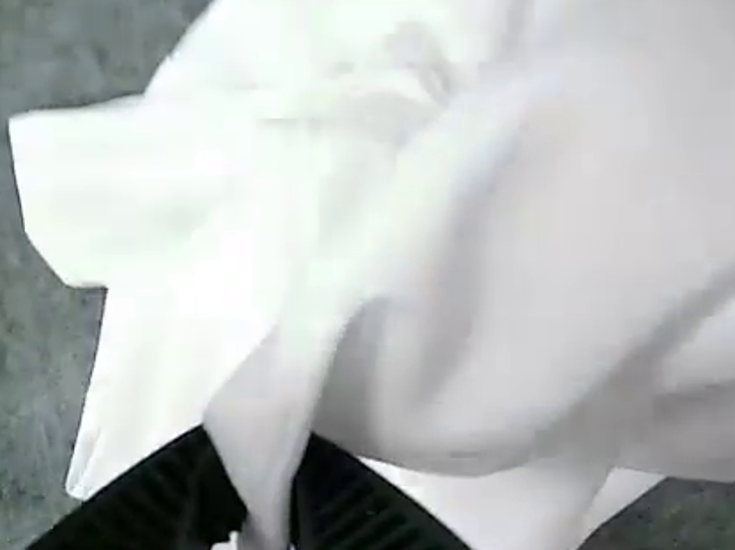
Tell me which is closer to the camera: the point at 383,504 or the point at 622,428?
the point at 383,504

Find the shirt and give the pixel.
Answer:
(503, 211)

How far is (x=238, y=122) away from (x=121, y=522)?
10.3cm

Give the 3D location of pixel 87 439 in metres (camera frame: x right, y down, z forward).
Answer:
(-0.072, 0.042, 0.200)

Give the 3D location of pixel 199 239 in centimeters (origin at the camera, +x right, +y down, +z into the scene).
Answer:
(-3.9, -0.8, 18.4)

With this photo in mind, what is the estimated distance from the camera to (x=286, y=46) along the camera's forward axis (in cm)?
17.9

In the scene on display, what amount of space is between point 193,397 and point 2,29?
0.10 meters

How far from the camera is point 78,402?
0.20 meters

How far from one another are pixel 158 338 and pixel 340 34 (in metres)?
0.08

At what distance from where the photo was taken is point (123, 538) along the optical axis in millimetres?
96

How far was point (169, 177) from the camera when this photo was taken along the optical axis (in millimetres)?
181

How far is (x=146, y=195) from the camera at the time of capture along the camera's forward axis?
183 millimetres

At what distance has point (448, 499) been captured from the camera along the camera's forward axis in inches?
6.84

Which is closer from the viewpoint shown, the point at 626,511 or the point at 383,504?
the point at 383,504

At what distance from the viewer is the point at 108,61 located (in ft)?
0.64

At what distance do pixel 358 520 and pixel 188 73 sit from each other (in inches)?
4.66

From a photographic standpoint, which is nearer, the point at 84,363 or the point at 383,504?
the point at 383,504

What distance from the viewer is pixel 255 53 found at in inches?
7.08
